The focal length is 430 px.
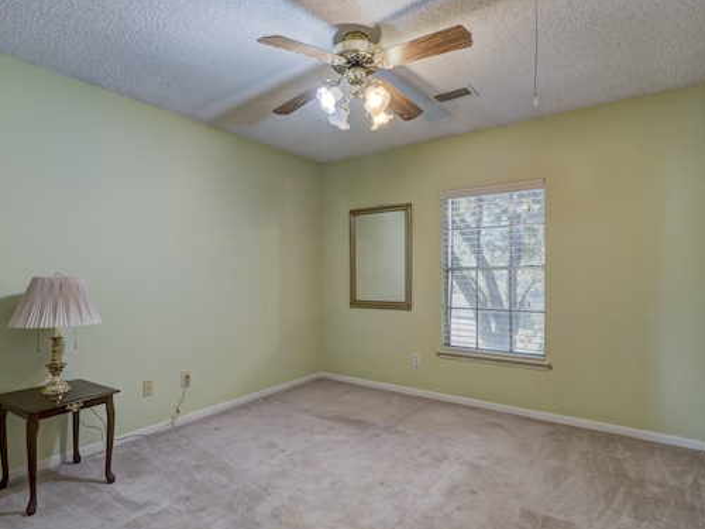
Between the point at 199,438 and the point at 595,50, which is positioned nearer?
the point at 595,50

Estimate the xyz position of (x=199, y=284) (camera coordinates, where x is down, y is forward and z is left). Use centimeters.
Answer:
(17, 369, 132)

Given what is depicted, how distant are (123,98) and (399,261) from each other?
2.80 metres

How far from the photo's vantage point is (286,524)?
210 centimetres

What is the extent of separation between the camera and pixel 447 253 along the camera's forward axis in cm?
421

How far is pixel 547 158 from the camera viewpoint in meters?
3.61

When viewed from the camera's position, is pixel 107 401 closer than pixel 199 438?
Yes

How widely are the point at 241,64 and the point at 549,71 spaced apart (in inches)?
77.8

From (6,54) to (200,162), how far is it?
1.42 metres

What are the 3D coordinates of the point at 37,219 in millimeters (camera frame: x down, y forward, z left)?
(-284, 2724, 1998)

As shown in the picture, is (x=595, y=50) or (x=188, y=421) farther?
(x=188, y=421)

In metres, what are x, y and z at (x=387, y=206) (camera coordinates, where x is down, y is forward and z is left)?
(-0.60, 4.54, -0.36)

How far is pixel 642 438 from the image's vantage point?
314 centimetres

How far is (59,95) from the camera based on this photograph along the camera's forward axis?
2841mm

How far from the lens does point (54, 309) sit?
7.73 feet

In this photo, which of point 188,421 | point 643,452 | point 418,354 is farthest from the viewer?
point 418,354

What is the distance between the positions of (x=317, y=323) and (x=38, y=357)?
110 inches

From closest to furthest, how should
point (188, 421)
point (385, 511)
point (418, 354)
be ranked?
point (385, 511) → point (188, 421) → point (418, 354)

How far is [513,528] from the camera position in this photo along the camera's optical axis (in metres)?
2.06

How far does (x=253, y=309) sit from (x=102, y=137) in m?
1.92

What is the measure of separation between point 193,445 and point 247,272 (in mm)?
1630

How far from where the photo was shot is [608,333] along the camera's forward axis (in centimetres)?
332

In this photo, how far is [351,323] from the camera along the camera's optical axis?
4808mm
